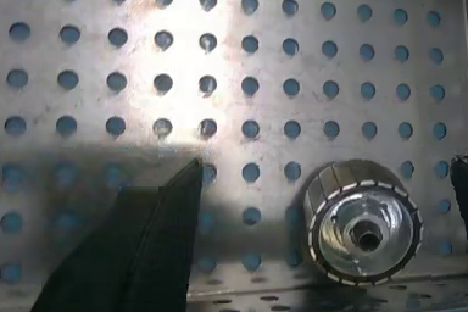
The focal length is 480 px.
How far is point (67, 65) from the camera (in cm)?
15.6
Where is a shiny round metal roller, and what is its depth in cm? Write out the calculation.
Location: (363, 222)
Opposite edges: (357, 159), (369, 283)
Apparent size = sqrt((369 - 357)^2 + (283 - 159)^2) = 125 px
Actual size ≈ 4.2 cm
Depth = focal length * actual size / apparent size = 480 * 4.2 / 125 = 16.1 cm
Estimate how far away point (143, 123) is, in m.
0.161
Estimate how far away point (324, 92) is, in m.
0.178
